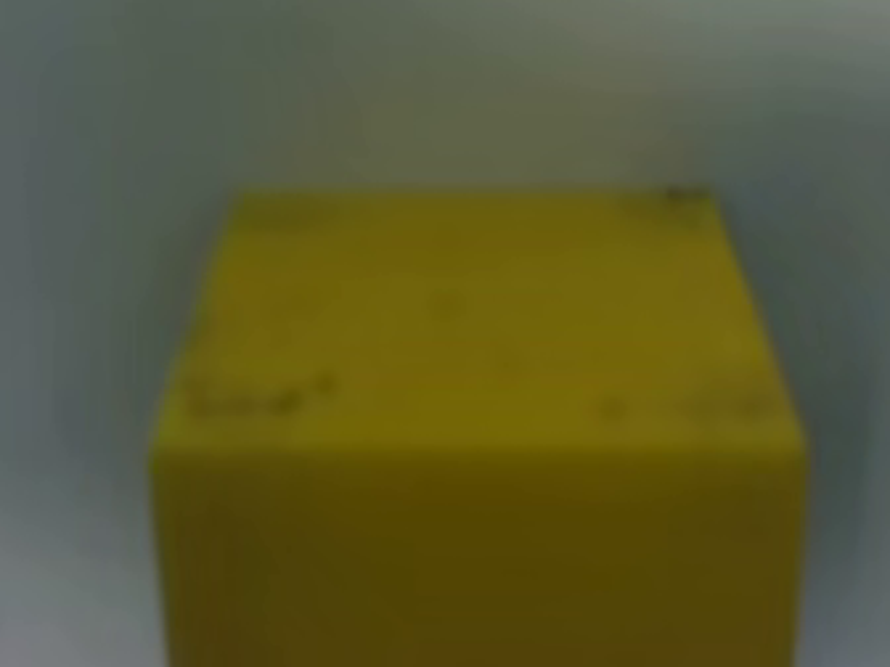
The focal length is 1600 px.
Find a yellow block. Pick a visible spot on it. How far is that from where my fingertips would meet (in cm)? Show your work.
Where the fingertips would meet: pixel (471, 494), depth ≈ 12.4 cm
Yellow block: pixel (480, 456), depth ≈ 10.4 cm
Ahead = object depth - fingertip depth = 10.4 - 12.4 = -2.0 cm
Right of the fingertips ≈ 0.0 cm
Down from the fingertips ≈ -0.7 cm
Distance = sqrt(ahead^2 + right^2 + down^2) = sqrt((-2.0)^2 + 0.0^2 + (-0.7)^2) = 2.1 cm
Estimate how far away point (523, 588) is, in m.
0.11
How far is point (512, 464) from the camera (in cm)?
10.4
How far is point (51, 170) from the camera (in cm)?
13.2
